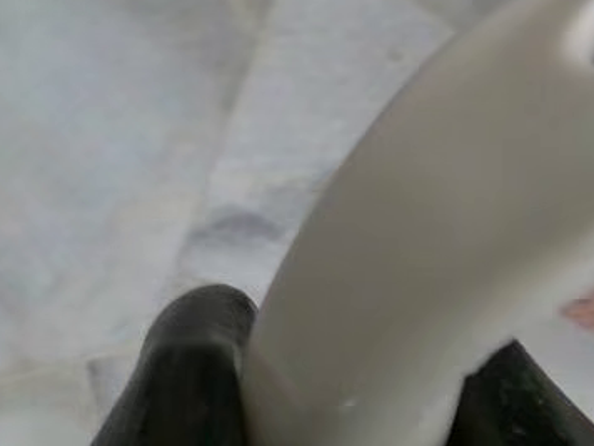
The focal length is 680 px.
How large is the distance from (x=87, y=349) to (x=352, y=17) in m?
0.421

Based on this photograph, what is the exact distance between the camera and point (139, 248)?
65.6 centimetres

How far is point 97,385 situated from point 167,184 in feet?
0.689

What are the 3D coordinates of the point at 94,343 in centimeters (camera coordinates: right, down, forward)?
(-20.0, 11.8, 64.3)

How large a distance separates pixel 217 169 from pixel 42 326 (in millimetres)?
234

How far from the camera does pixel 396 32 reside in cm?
69.7

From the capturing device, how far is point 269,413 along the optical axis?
0.062m

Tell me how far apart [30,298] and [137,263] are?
0.371ft

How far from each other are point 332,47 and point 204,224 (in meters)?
0.216

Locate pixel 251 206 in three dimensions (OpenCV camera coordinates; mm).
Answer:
(-46, -17, 669)

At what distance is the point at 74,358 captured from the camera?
0.640 m

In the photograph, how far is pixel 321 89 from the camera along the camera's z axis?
2.246ft

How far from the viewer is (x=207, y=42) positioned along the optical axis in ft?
2.229

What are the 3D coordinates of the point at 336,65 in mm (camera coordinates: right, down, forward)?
(37, -155, 688)

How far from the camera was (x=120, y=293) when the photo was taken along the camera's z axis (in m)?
0.650

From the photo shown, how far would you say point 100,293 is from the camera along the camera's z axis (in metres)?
0.649

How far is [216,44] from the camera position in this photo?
680 millimetres

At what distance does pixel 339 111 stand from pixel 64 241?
0.990 ft
